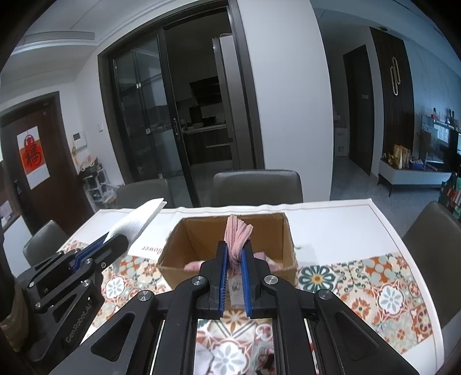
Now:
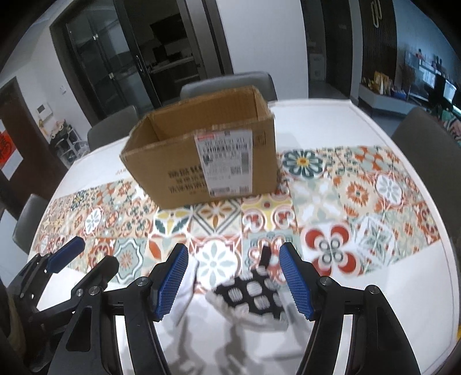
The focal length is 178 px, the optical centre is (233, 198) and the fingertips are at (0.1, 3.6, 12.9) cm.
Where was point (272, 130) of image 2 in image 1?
[293, 273]
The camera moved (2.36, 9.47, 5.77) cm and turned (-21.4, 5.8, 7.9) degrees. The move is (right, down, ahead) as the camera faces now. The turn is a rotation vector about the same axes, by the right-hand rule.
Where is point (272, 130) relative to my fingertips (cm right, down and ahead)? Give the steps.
Match in image 1: (293, 273)
Lens distortion: too large to triangulate
Depth ≈ 21.1 cm
Right of the camera ≈ 5.0 cm
Down from the camera ≈ -8.6 cm
From the fingertips = (right, down, depth) − fingertips = (5.0, -8.6, 21.1) − (0.1, 3.6, 12.9) = (4.9, -12.2, 8.2) cm
Would closing now pinch that exact spot? no
